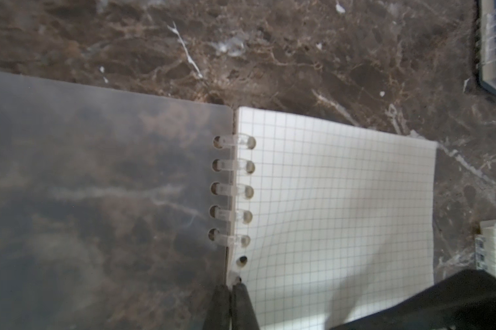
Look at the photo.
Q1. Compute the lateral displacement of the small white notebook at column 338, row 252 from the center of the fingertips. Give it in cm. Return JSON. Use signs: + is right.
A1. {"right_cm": 6.0}

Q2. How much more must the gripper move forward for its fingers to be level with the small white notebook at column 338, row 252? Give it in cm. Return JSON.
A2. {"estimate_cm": 2.7}

